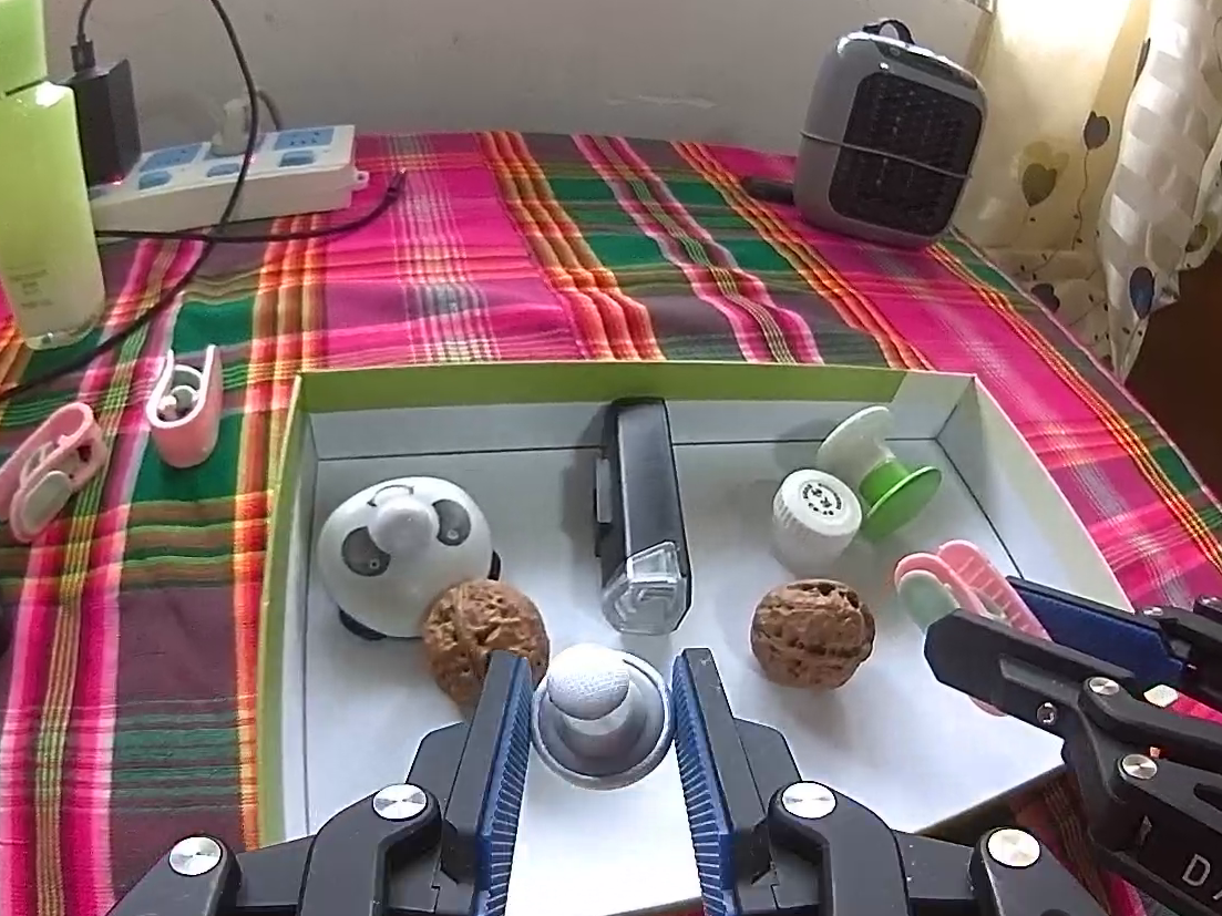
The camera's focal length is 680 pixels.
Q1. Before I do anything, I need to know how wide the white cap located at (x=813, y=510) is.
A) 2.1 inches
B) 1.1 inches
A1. B

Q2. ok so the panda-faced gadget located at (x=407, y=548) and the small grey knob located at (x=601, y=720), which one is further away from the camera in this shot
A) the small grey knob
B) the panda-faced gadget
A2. B

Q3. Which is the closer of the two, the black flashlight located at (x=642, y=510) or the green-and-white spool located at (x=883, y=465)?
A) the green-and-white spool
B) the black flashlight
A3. B

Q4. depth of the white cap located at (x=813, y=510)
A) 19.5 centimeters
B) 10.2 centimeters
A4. A

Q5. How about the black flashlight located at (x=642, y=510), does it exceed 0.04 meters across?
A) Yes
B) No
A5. B

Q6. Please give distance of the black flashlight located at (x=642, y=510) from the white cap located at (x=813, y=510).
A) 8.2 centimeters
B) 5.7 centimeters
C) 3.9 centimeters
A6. B

